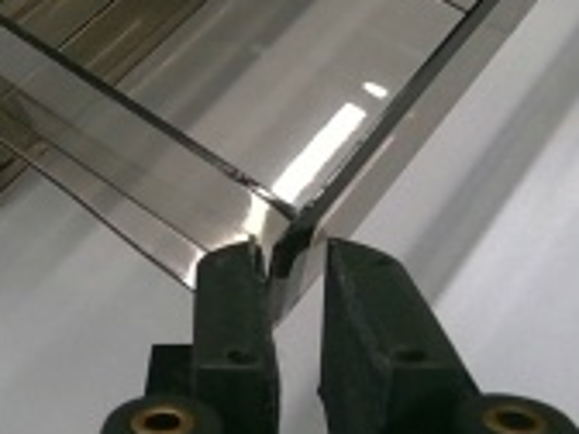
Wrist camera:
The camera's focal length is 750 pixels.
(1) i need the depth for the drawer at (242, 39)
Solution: 19.2 centimeters
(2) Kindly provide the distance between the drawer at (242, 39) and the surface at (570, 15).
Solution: 8.2 centimeters
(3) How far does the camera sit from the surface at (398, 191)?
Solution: 16.7 centimeters
